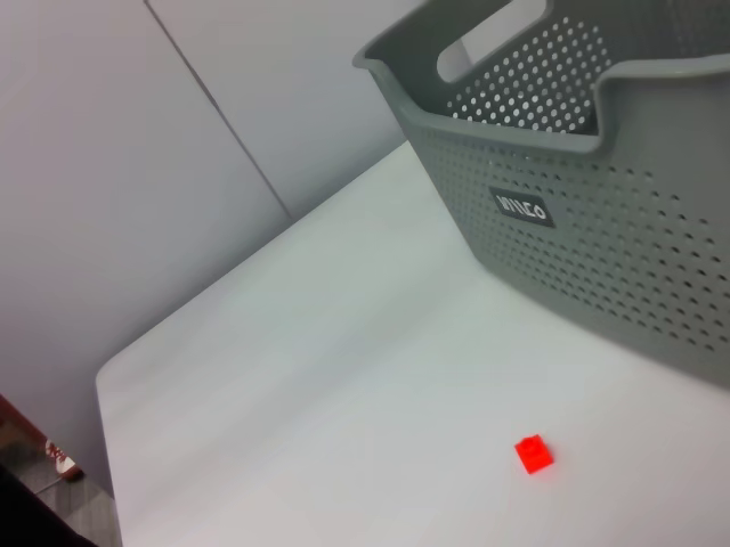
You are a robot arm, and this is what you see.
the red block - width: 1.7 centimeters
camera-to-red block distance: 38.9 centimeters
